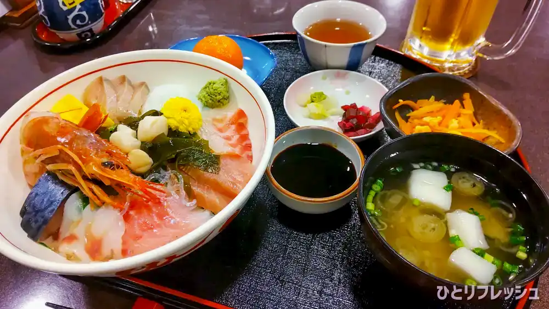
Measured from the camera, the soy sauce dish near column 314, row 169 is 0.326 m away.
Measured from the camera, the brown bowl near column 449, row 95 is 0.352 m away.
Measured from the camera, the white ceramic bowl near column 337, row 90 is 0.409 m away.
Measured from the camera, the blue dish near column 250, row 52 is 0.429 m away.
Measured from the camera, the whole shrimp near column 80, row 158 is 0.273 m away.
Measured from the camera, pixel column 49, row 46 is 0.509 m away.
